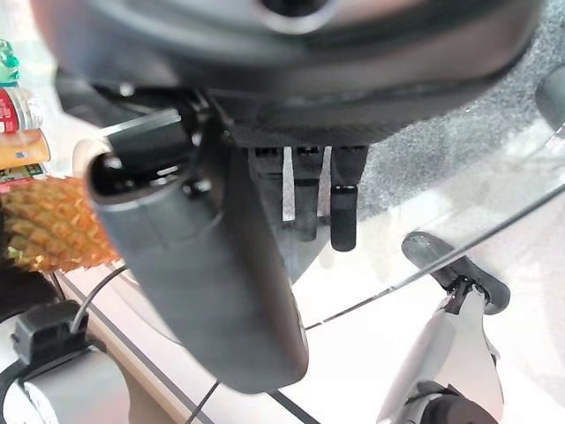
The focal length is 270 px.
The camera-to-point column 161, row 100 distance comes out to 4.9 centimeters.
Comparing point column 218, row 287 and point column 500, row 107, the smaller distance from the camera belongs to point column 218, row 287.
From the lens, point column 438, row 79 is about 4.7 centimeters away.
